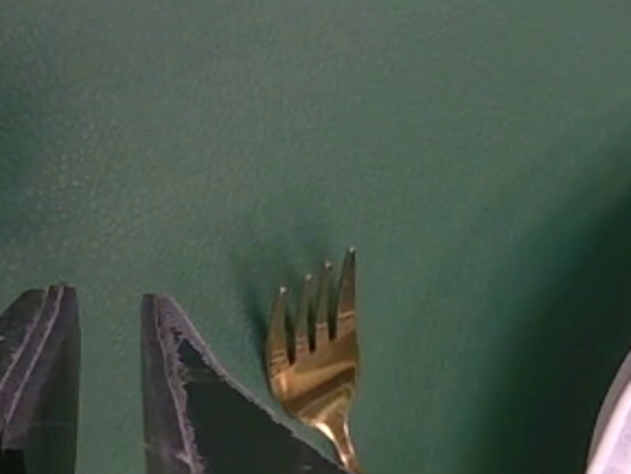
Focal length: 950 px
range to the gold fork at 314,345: 0.231 metres
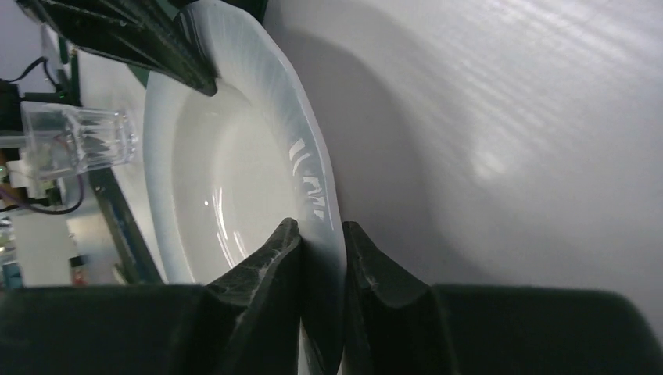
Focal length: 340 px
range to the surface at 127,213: 0.464 metres
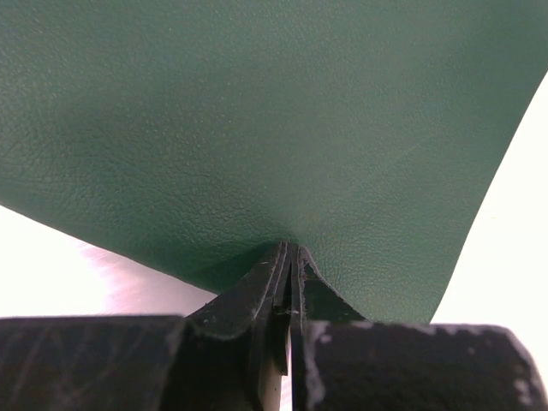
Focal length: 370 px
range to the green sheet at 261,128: 0.145 metres
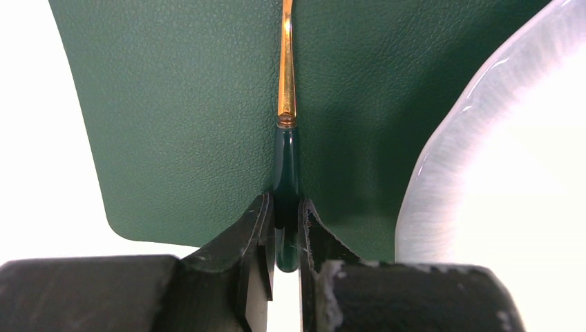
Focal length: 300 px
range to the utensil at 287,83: 0.125 metres
